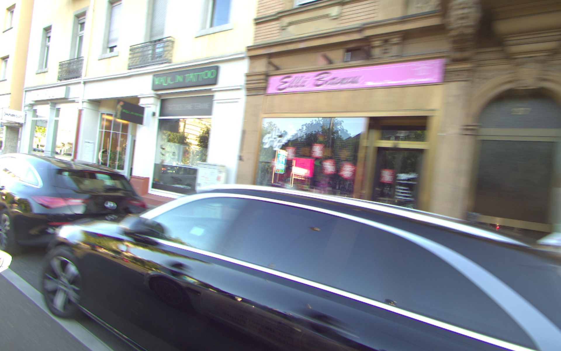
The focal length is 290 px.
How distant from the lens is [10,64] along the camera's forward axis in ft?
57.6

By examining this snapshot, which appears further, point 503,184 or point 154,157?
point 154,157

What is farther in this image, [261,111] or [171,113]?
[171,113]

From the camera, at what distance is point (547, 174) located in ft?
15.3

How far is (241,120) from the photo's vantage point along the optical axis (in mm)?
7679

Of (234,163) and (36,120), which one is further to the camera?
(36,120)

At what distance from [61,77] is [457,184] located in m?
16.4

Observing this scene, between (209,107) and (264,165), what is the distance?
9.34ft

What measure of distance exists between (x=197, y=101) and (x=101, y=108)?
6466mm

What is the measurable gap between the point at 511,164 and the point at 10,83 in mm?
24267

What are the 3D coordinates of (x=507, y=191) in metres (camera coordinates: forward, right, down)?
(4.91, 3.85, 0.14)

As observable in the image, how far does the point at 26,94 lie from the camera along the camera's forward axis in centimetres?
1593

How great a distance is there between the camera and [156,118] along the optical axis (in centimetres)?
998

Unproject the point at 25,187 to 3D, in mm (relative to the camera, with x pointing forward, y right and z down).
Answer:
(3987, -3541, 62)

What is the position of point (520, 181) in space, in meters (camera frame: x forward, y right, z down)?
(4.81, 3.99, -0.02)

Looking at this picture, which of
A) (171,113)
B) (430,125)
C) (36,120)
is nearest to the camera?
(430,125)

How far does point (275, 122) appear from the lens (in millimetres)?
7803

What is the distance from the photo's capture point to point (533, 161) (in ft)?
15.6

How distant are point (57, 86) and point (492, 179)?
17.2 m

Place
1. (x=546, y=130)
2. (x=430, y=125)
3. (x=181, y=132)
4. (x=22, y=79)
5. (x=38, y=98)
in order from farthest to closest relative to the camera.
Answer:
(x=22, y=79), (x=38, y=98), (x=181, y=132), (x=430, y=125), (x=546, y=130)

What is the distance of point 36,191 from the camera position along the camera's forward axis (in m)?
3.91

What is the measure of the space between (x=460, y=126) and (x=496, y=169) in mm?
958

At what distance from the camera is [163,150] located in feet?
34.0
